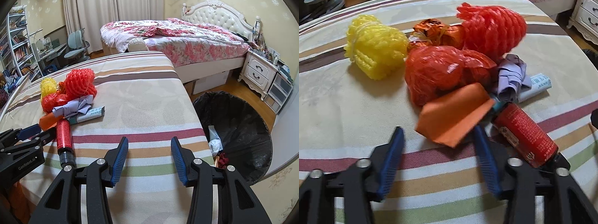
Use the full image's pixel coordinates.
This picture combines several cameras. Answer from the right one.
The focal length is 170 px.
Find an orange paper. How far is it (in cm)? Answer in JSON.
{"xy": [453, 117], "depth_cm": 11.2}
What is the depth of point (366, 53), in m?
0.139
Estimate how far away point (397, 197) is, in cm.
9.4
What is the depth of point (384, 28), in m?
0.141
